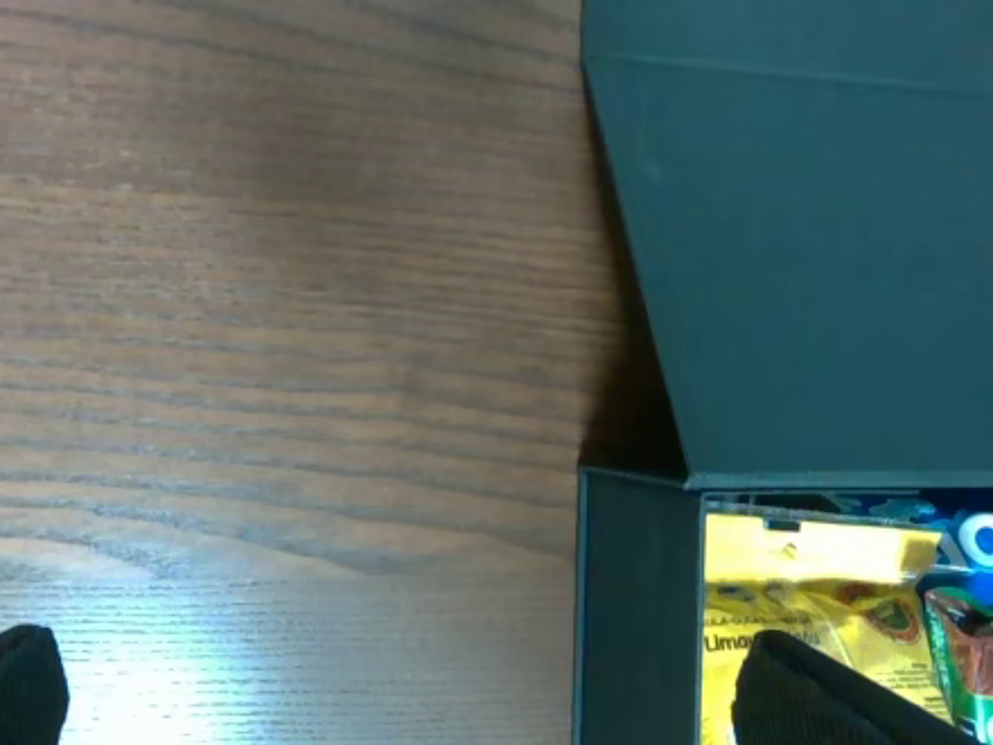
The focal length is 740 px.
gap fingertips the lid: 25.3 cm
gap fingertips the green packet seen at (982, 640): 24.3 cm
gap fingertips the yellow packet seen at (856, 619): 21.8 cm
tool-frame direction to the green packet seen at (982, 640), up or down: down
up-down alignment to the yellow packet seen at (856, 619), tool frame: down: 9.9 cm
